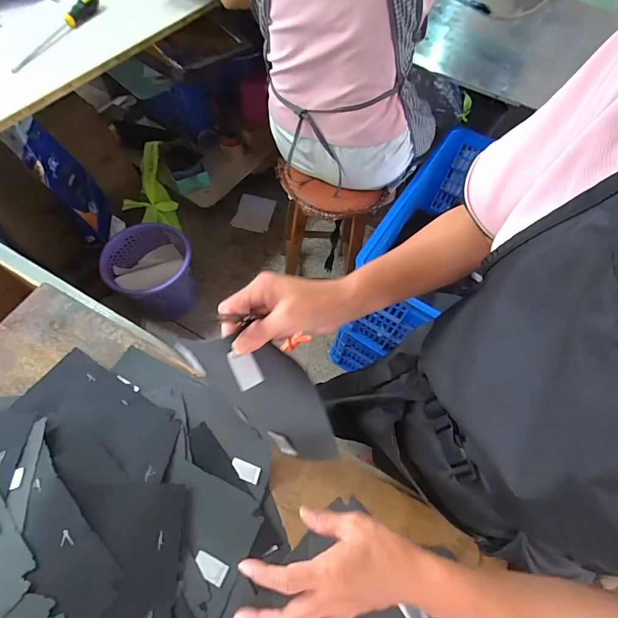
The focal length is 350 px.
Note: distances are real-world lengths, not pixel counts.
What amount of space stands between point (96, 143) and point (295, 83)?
3.797 ft

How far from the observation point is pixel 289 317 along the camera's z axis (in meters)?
0.295

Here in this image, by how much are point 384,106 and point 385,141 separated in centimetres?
7.3

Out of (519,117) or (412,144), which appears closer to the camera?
(412,144)

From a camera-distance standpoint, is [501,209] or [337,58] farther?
[337,58]

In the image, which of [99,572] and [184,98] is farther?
[184,98]

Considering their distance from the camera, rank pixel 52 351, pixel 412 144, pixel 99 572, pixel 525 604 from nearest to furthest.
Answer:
1. pixel 525 604
2. pixel 99 572
3. pixel 52 351
4. pixel 412 144

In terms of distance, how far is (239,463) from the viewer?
16.92 inches

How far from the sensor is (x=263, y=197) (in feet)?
5.677

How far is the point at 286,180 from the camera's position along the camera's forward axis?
908 mm

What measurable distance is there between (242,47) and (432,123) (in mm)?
890

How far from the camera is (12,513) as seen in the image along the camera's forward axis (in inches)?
14.25

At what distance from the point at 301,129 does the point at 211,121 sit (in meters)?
0.895

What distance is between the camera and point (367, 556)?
0.931 ft

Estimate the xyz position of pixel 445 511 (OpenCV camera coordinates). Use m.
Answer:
(0.152, 0.225, 0.390)

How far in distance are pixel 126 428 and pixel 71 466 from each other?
2.57 inches

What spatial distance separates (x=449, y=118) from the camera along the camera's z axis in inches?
49.90

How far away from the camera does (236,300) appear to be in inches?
11.71

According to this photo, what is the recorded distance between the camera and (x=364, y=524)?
0.302 m

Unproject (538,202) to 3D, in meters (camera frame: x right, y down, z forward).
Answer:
(0.160, -0.074, 0.245)

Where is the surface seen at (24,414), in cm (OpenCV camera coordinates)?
(-35.3, 13.1, 43.7)

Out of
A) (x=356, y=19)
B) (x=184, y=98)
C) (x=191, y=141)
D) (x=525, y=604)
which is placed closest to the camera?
(x=525, y=604)

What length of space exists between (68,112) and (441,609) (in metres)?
1.735
